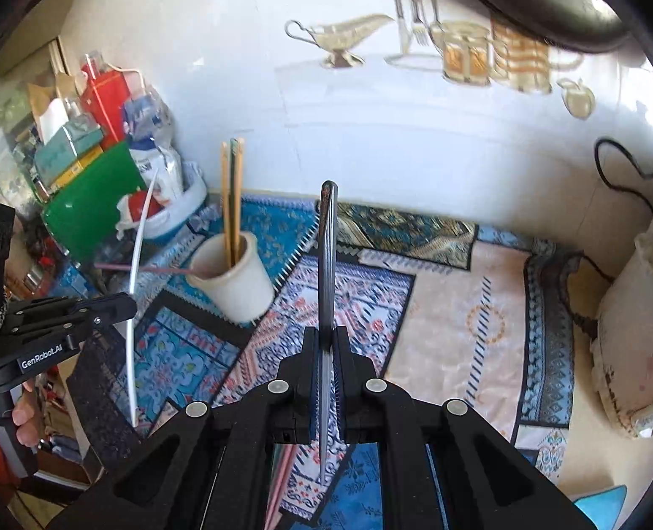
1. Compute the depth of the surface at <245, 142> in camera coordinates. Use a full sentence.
Along the camera's viewing axis, the surface at <245, 142> is 16.1 inches out.
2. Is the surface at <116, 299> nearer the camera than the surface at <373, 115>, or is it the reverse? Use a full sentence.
Weighing the surface at <116, 299> against the surface at <373, 115> for camera distance, the nearer is the surface at <116, 299>.
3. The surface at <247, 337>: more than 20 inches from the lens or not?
No
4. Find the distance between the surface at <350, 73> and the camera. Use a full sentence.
The distance between the lens and the surface at <350, 73> is 10.0 inches.
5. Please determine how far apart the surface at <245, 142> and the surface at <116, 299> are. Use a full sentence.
Taking depth into account, the surface at <245, 142> and the surface at <116, 299> are 14.0 inches apart.
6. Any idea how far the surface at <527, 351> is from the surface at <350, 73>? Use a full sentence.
A string stretched from the surface at <527, 351> to the surface at <350, 73> would measure 15.9 inches.
